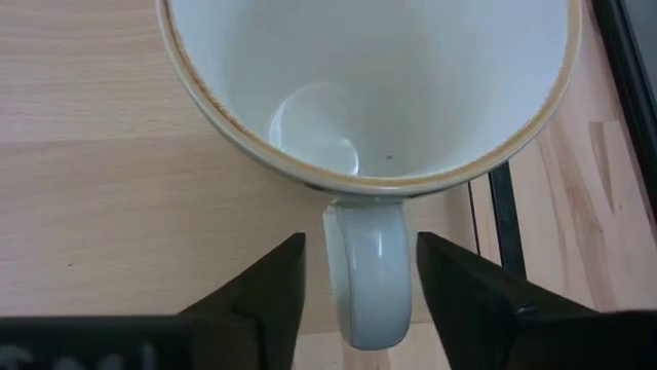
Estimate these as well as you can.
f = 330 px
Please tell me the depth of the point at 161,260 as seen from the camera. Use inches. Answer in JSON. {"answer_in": 6.6}
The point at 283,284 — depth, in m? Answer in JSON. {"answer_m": 0.074}
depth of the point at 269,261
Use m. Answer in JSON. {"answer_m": 0.082}
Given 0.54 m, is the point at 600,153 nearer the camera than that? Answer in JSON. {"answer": true}
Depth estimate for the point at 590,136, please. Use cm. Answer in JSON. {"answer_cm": 37.0}
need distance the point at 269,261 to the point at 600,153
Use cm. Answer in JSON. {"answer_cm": 42.9}
